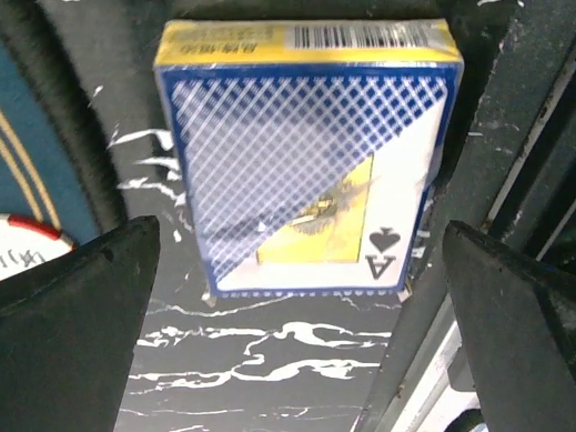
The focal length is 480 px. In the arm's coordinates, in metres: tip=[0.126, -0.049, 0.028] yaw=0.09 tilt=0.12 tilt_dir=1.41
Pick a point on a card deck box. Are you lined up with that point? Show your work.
Card deck box: at (305, 160)
Where the gripper would land: (298, 226)
Offset right in the image ~ 0.002 m
Offset up in the image ~ 0.036 m
Image right, in the arm's axes = (cos(yaw), sin(yaw)) = (cos(0.09), sin(0.09)) = (0.996, 0.090)
Image up, in the arm's axes = (-sin(yaw), cos(yaw)) = (-0.090, 0.996)
Move = offset right * image right + offset up * image up = 0.002 * (0.996, 0.090) + 0.036 * (-0.090, 0.996) = (-0.001, 0.036) m
Target = tip + move = (0.126, -0.049) + (-0.001, 0.036) = (0.125, -0.013) m
Distance to move = sqrt((-0.001)**2 + 0.036**2) = 0.036 m
Lined up (within 0.02 m)? 0.036 >= 0.02, so no
